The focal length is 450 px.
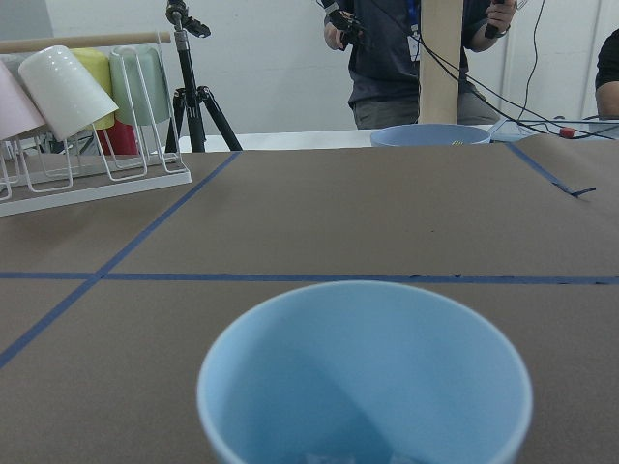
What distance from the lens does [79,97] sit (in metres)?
0.480

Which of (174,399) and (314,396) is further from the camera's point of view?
(174,399)

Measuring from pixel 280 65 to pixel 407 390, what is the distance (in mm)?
2492

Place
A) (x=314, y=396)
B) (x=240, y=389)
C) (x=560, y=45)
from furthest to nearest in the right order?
(x=560, y=45) → (x=314, y=396) → (x=240, y=389)

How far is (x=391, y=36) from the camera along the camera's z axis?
4.985 feet

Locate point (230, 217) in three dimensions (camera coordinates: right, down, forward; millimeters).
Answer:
(-78, -17, 445)

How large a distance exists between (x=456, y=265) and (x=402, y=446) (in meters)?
0.195

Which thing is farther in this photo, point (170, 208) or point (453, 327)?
point (170, 208)

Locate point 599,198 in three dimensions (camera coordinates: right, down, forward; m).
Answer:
(0.278, -0.035, 0.430)

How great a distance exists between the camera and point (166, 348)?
260 mm

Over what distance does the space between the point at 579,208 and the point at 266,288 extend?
30.0 centimetres

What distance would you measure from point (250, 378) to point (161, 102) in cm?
51.0

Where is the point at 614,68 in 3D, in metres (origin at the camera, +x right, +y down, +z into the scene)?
(0.922, -0.505, 1.353)

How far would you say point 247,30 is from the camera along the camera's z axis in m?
2.372

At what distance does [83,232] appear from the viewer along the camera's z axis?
43.1cm

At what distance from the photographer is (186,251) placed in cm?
37.8

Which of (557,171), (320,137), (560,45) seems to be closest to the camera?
(557,171)

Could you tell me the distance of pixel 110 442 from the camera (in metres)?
0.200

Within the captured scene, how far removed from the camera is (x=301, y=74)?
8.019 feet

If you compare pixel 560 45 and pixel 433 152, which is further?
pixel 560 45

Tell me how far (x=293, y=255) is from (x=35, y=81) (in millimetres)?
344

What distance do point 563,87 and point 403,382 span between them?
8.892ft

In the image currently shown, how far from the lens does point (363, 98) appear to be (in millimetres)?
1603
